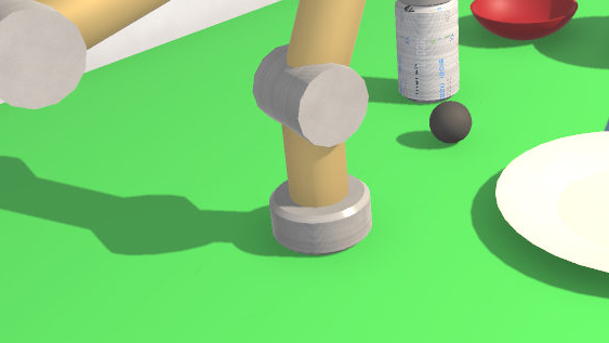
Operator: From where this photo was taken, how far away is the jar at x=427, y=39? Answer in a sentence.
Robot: The depth is 35.2 inches.
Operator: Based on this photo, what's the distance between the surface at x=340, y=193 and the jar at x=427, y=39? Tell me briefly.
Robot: 10.3 inches
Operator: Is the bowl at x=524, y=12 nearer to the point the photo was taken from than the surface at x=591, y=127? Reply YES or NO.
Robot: NO
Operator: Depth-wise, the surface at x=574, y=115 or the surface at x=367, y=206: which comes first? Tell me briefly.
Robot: Closer: the surface at x=367, y=206
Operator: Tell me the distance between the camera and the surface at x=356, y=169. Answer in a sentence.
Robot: I'd say 32.3 inches.
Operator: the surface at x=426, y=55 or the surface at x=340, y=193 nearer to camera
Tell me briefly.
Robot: The surface at x=340, y=193, it seems.
